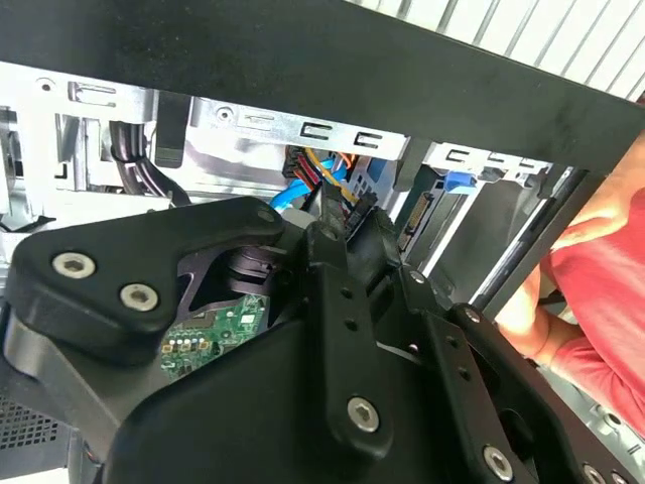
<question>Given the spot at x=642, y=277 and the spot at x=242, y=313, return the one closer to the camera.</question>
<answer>The spot at x=242, y=313.</answer>
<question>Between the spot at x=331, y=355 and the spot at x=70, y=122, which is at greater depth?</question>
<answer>The spot at x=70, y=122.</answer>
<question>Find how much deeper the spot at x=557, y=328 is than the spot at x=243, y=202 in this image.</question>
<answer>~63.1 centimetres.</answer>
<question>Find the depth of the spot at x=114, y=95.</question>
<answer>~11.3 centimetres.</answer>
